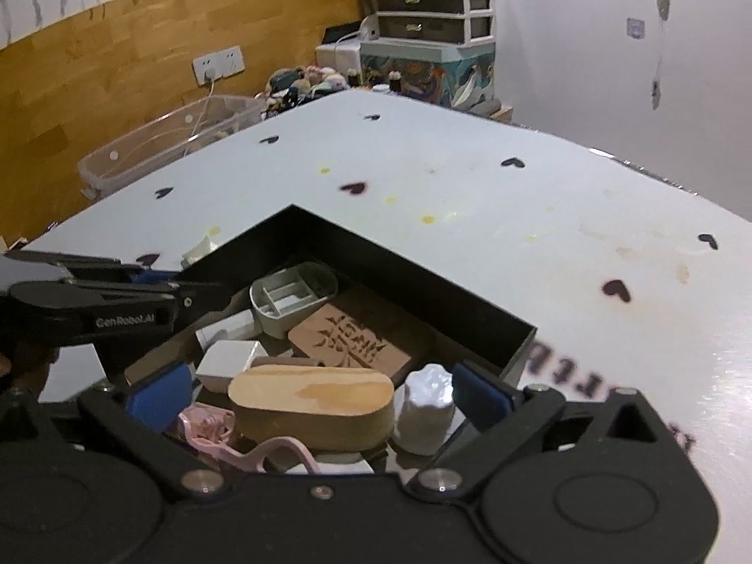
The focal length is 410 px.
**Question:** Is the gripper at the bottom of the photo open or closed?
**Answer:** The gripper is open, with its jaws spread apart.

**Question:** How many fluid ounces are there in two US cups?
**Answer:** 16 US fluid ounces

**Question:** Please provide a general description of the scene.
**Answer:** A black open-topped box holding assorted small items, including a rounded wooden piece, a carved brown block and several pale objects, rests on a white surface decorated with dark hearts. Black gripper parts with blue pads are positioned around the box. In the background are a clear plastic bin, a wood-patterned wall with an electrical outlet and a set of storage drawers.

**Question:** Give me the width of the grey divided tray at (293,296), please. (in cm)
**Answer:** It measures about 6.8 centimeters.

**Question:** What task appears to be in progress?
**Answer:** Handling small objects in a container

